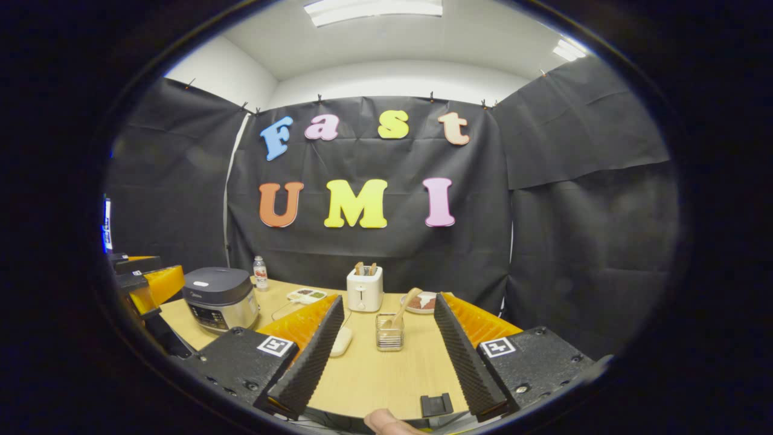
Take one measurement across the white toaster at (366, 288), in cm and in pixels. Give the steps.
Actual size ≈ 13.6 cm
Endpoints: (346, 288), (382, 288)
Apparent size = 382 - 346 = 36 px
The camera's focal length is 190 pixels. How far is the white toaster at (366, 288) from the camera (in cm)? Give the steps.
Depth = focal length × actual size / apparent size = 190 × 13.6 / 36 = 71.8 cm
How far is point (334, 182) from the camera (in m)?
1.093
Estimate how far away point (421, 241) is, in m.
1.034
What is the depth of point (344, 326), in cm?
55.0
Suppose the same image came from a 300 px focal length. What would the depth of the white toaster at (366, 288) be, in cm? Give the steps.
Depth = focal length × actual size / apparent size = 300 × 13.6 / 36 = 113.3 cm
